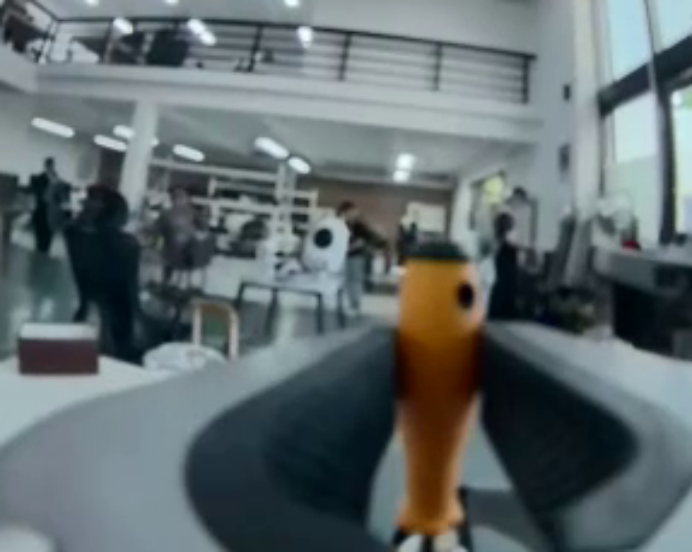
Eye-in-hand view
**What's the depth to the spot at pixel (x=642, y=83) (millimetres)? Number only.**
2105

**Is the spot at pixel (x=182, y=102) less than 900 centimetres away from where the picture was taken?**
yep

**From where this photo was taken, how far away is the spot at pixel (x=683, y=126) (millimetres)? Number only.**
1780

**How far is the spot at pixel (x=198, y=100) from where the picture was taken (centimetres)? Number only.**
423.9

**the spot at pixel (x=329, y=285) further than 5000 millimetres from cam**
nope

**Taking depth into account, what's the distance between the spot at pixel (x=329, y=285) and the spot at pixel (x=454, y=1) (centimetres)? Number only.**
429.5

